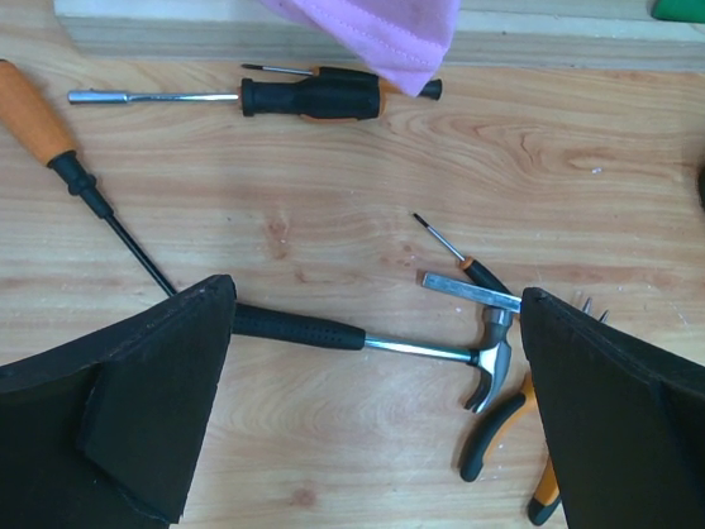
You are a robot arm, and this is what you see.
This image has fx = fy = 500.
(1) State the distance between the gripper fingertips and the hammer.
Solution: About 17.6 cm.
(2) How far does the hand have to reach forward to get level with the orange-handled screwdriver located at (x=10, y=95)?
Solution: 15.0 cm forward.
(3) What is the current distance between the fingertips and the black-handled screwdriver located at (x=320, y=99)?
Solution: I'd put it at 20.5 cm.
(4) Estimate how far the orange-handled screwdriver located at (x=10, y=95) sits to the left or right of the gripper tips.
Solution: From here, 21.1 cm left.
